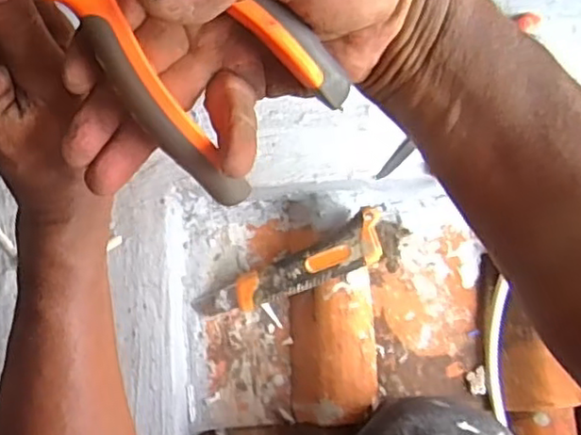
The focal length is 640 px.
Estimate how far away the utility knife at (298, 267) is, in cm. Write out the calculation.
Edge pixels: (202, 316), (383, 218)
Real size across the line of sight ≈ 17.0 cm
Size in pixels = √((383 - 202)² + (316 - 218)²) = 206 px
Distance = focal length × real size / size in pixels = 640 × 17.0 / 206 = 52.8 cm
